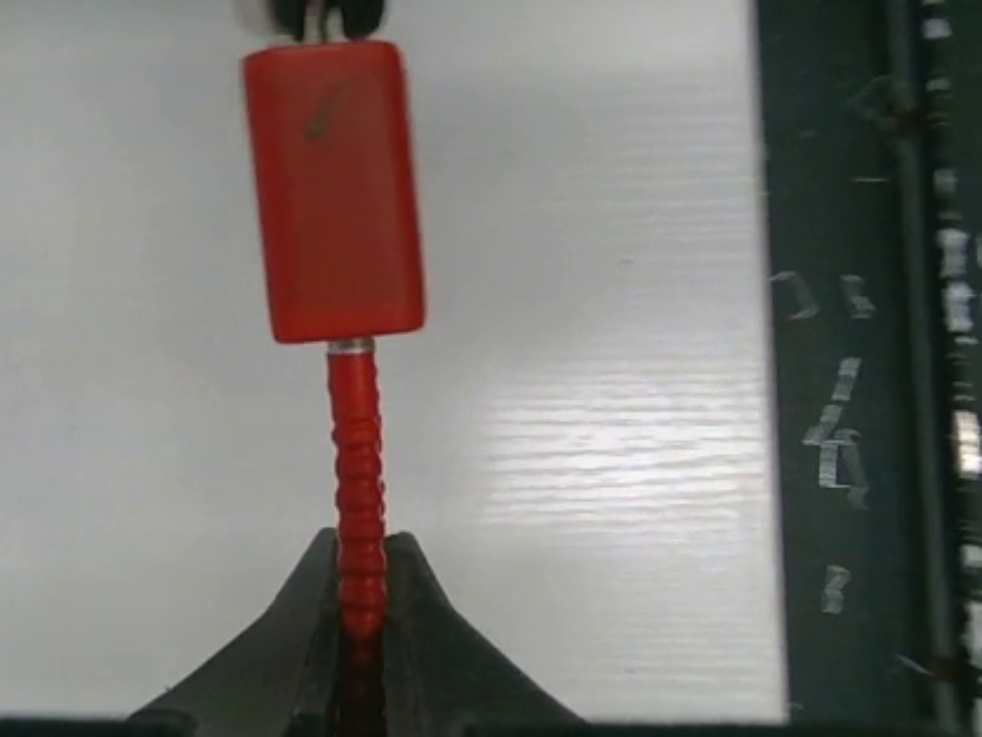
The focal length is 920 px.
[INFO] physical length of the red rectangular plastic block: 3 cm
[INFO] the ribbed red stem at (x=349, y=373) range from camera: 10 cm
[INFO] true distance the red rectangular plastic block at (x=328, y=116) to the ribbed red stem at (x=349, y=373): 3 cm
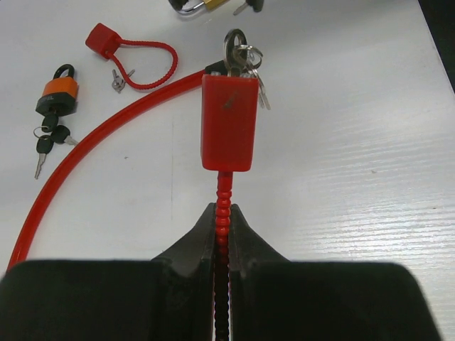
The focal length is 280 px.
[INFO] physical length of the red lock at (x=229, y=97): 3 cm
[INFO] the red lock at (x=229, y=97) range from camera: 8 cm
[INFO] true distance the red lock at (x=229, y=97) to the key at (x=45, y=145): 33 cm
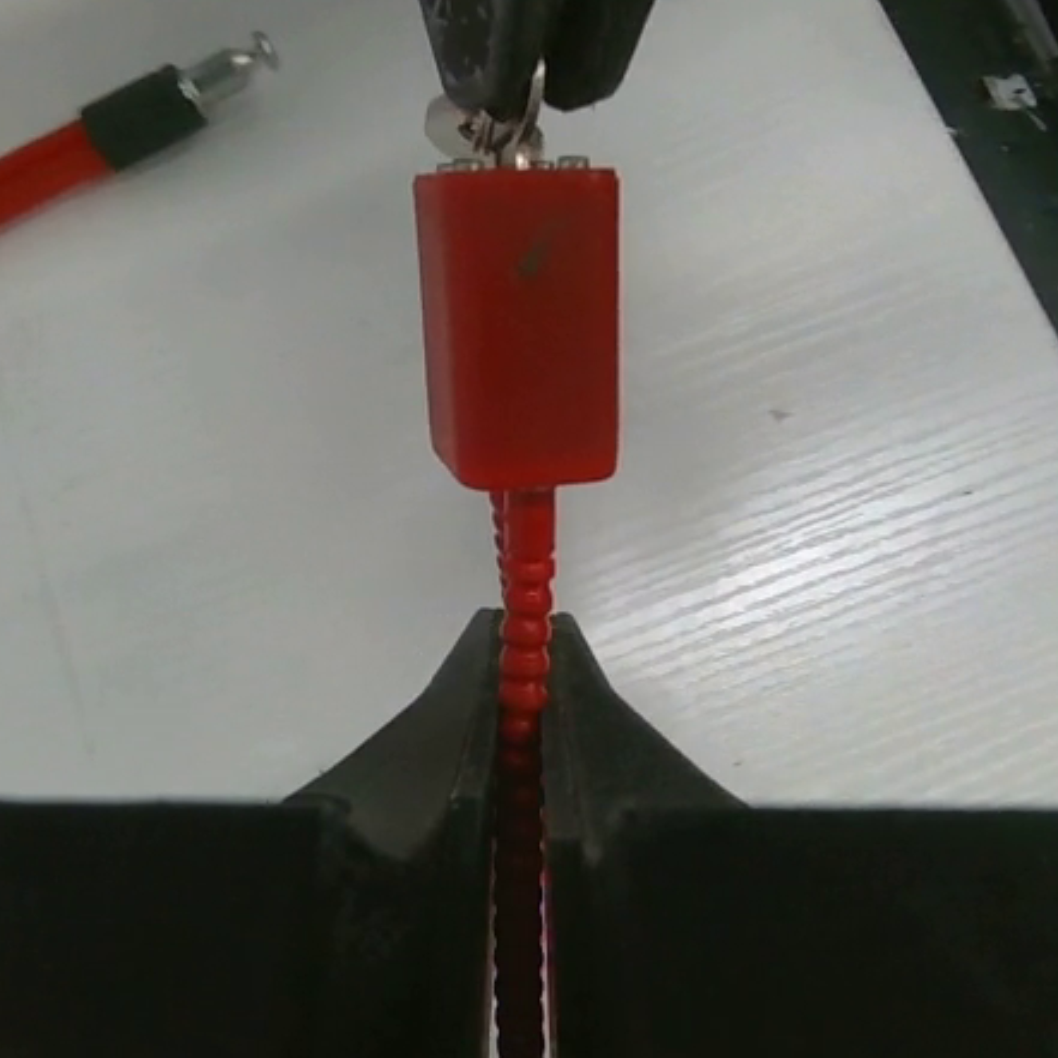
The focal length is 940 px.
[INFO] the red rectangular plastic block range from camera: 9 cm
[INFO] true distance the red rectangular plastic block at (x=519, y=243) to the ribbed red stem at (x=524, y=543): 3 cm
